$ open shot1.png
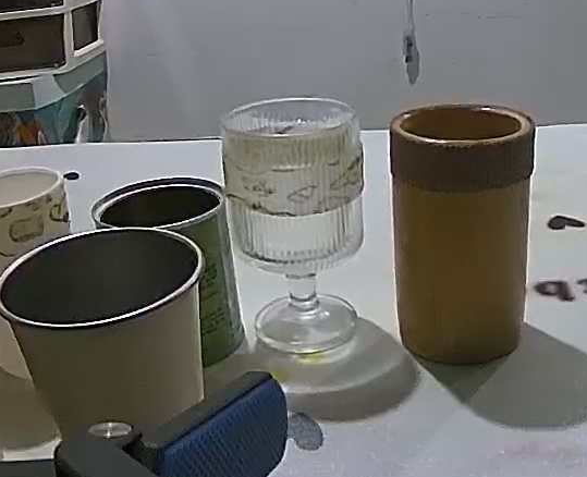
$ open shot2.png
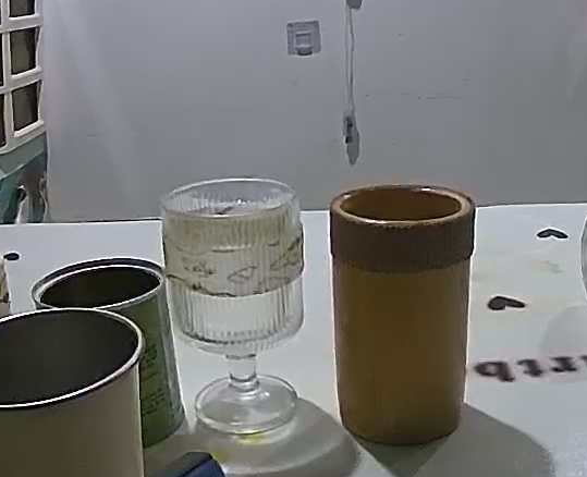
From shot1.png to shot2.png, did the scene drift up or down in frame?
down

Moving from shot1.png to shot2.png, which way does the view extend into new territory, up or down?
up

